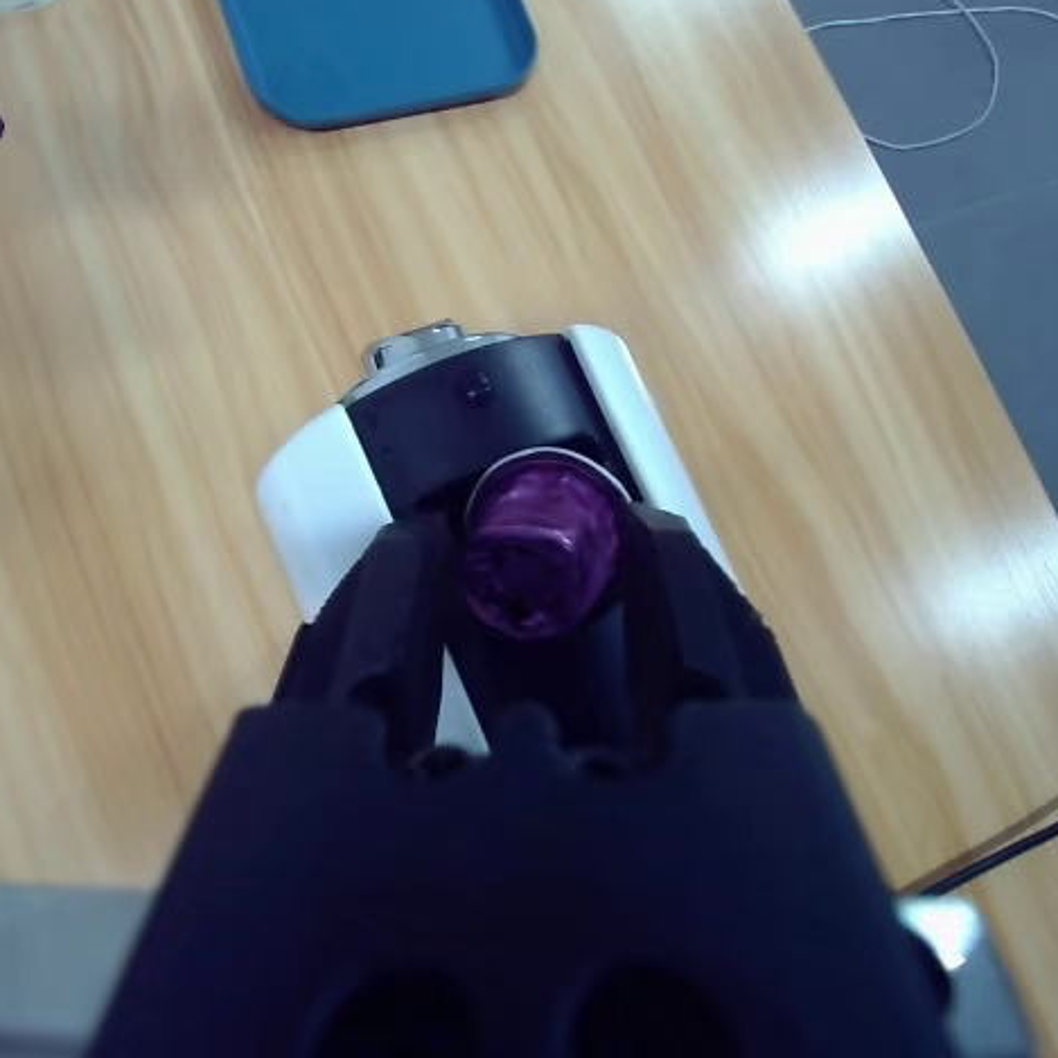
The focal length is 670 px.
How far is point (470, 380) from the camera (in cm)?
13.6
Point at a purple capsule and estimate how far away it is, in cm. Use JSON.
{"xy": [540, 551], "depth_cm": 11.0}
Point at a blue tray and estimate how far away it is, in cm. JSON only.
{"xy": [334, 48], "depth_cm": 37.6}
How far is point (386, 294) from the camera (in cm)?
36.1
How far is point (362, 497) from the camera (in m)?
0.13
